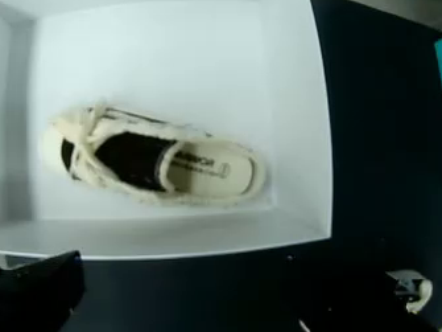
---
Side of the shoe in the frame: left.
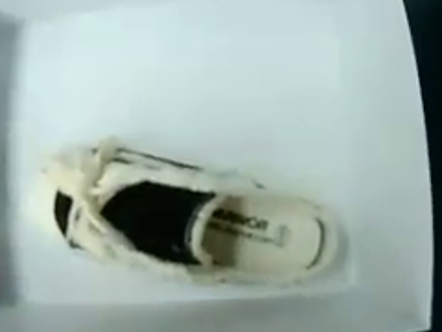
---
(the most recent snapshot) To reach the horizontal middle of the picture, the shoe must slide right.
